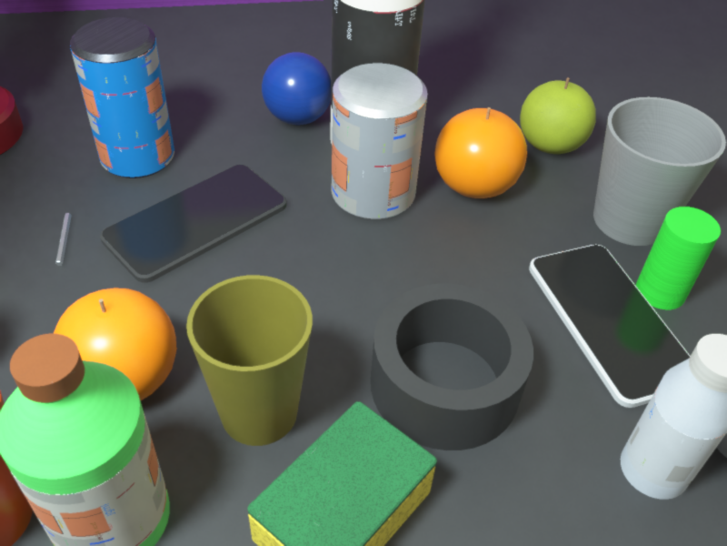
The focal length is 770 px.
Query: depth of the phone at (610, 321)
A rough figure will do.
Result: 23 inches
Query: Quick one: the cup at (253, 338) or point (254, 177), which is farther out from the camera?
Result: point (254, 177)
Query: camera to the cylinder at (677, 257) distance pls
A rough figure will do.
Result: 22 inches
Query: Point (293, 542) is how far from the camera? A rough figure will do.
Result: 16 inches
